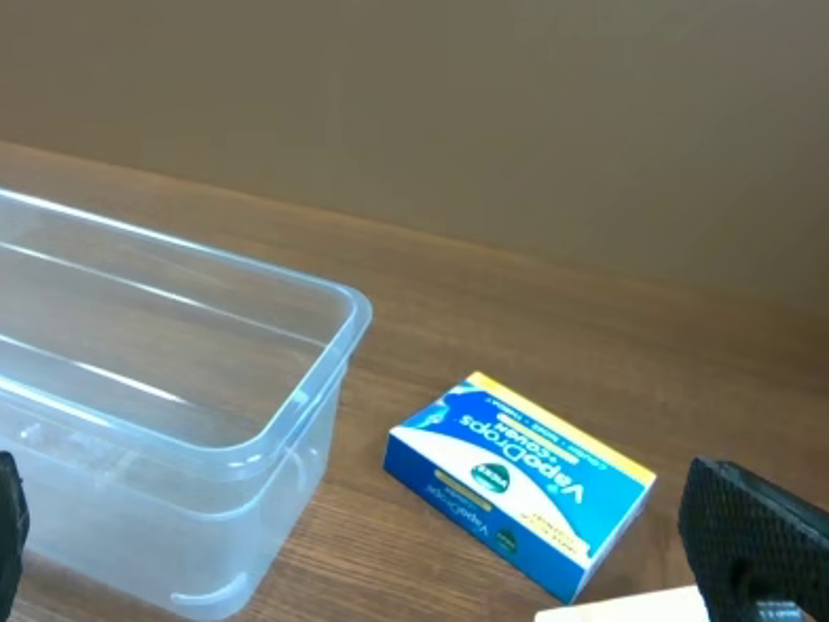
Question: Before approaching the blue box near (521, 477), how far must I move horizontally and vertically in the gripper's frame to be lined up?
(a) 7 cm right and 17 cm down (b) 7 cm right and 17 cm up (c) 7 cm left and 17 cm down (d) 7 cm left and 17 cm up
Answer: a

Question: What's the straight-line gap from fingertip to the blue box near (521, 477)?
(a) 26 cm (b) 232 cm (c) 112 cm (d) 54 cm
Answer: a

